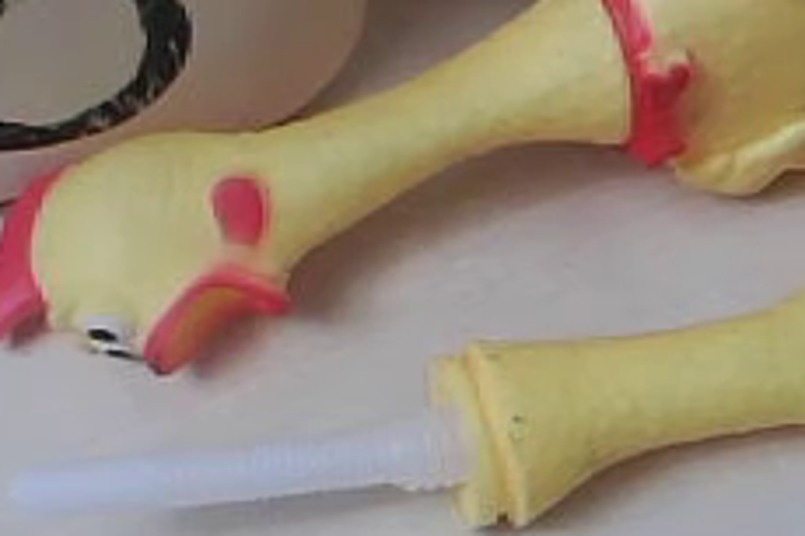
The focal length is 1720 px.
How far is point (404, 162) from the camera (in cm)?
38.8
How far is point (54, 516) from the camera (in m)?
0.382
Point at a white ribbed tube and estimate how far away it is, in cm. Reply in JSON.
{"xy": [411, 457], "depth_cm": 36.5}
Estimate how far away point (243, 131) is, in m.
0.425
